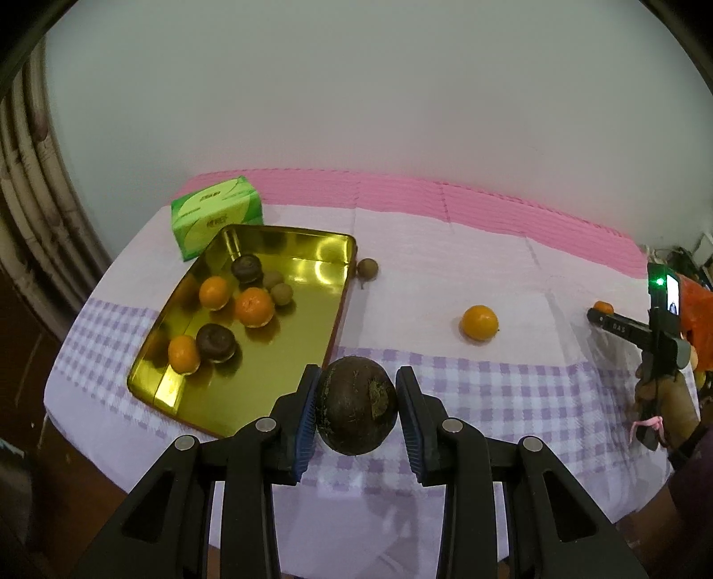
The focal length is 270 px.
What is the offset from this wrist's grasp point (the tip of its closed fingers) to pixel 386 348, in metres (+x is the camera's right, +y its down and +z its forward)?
(0.030, 0.013, 0.140)

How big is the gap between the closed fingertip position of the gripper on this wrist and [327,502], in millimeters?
137

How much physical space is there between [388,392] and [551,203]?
2.063ft

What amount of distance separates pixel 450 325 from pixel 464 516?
26.3 centimetres

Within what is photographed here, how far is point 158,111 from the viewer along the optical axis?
400 millimetres

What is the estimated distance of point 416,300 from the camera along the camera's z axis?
312 mm

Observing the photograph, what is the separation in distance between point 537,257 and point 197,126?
73.4 centimetres

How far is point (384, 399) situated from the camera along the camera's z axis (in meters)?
0.099

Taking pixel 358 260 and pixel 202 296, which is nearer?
pixel 202 296

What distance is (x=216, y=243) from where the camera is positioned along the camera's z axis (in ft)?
1.014

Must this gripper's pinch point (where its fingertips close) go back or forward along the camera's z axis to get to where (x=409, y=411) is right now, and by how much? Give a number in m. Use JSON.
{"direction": "back", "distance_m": 0.046}

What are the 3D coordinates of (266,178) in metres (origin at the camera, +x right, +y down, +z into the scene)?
(-0.188, -0.255, 0.510)

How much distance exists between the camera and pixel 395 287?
325 mm

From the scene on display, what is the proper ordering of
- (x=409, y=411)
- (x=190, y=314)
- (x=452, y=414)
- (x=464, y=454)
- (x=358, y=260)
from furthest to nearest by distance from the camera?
(x=358, y=260), (x=190, y=314), (x=452, y=414), (x=409, y=411), (x=464, y=454)

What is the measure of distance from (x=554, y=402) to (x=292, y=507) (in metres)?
0.279

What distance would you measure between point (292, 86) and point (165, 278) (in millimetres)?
403

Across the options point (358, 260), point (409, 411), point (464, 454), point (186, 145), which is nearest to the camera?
point (464, 454)

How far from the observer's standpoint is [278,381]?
0.810 ft

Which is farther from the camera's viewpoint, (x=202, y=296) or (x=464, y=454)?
(x=202, y=296)

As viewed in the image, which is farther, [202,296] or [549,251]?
[549,251]

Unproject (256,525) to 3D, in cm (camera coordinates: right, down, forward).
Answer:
(-2.1, 4.7, 4.0)

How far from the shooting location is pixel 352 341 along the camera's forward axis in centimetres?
27.6

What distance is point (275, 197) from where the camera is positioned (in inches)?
17.94

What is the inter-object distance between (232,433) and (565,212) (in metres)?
0.740

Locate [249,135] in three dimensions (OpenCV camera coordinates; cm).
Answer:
(-22.7, -35.1, 47.4)

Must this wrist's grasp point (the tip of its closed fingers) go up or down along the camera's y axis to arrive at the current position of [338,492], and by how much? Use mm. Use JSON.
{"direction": "down", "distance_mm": 120}

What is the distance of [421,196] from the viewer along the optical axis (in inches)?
18.43
